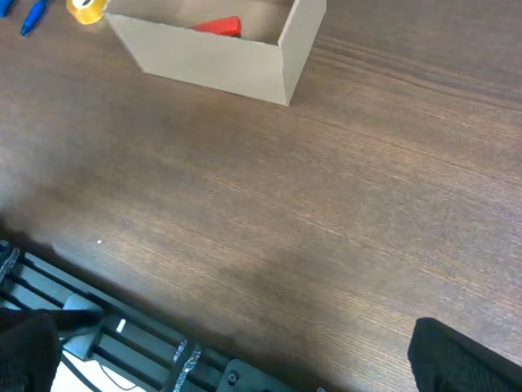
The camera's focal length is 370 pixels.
The along-axis distance from the fingertips to the box at column 251, row 66 works out to 31.7 centimetres.
Centering the tool tip on the box at column 251, row 66 calls for a sideways translation of 1.3 centimetres to the right.
